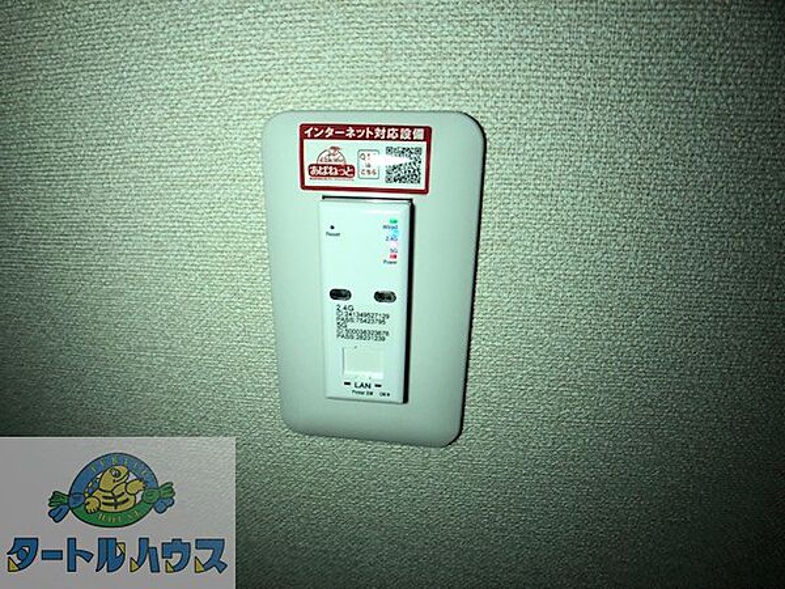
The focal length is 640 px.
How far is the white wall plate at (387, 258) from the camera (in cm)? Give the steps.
Edges: (373, 111), (373, 441)
Physical span ≈ 10.9 cm
Apparent span = 441 - 111 = 330 px
Distance from the camera = focal length × physical span / apparent span = 640 × 10.9 / 330 = 21.1 cm
